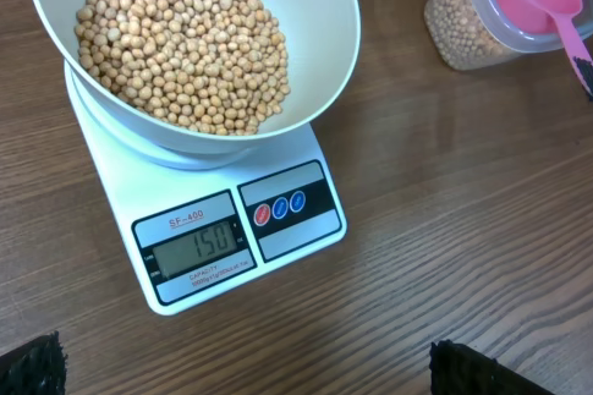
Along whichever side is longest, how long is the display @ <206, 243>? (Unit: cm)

I'd put the display @ <206, 243> at 5.1cm.

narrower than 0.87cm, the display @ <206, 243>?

No

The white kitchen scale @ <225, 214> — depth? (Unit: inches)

That's 10.3in.

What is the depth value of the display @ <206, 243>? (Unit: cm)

25.7cm from the camera.

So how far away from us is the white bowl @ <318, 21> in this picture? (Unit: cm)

Around 24.9cm.

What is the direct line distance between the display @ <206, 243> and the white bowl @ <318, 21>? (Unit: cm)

Best guess: 15.8cm.

